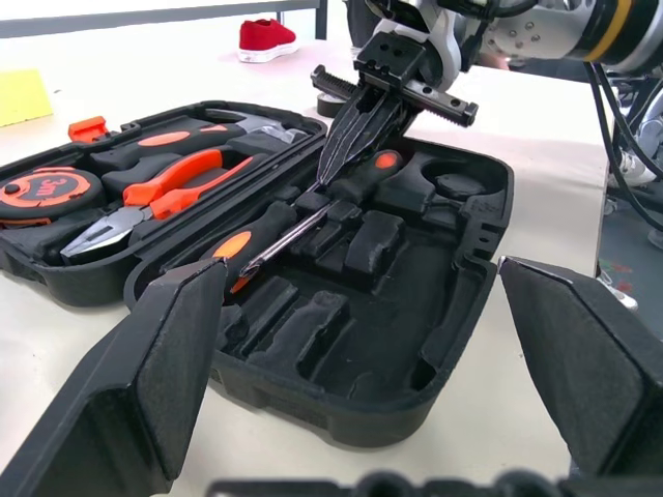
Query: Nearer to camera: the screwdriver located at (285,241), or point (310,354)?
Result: point (310,354)
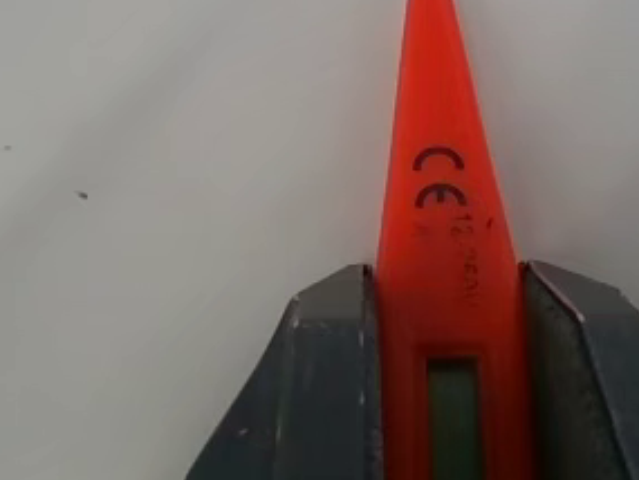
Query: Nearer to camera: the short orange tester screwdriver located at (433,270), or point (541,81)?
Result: short orange tester screwdriver located at (433,270)
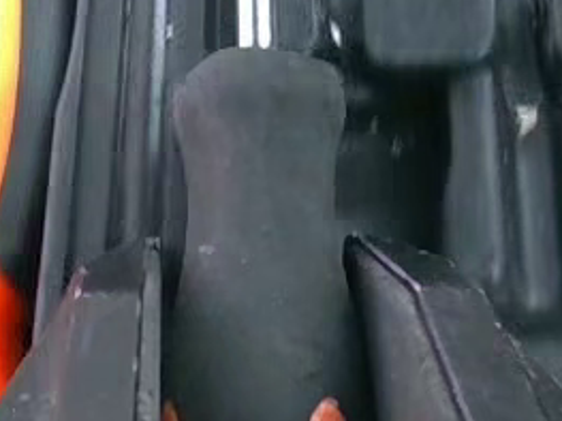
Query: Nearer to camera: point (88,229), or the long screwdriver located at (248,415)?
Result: long screwdriver located at (248,415)
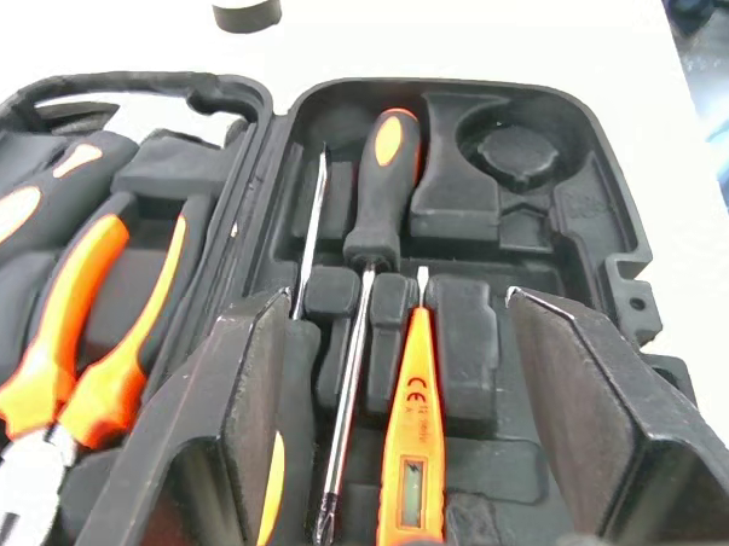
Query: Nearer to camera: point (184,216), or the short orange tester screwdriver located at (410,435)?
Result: short orange tester screwdriver located at (410,435)
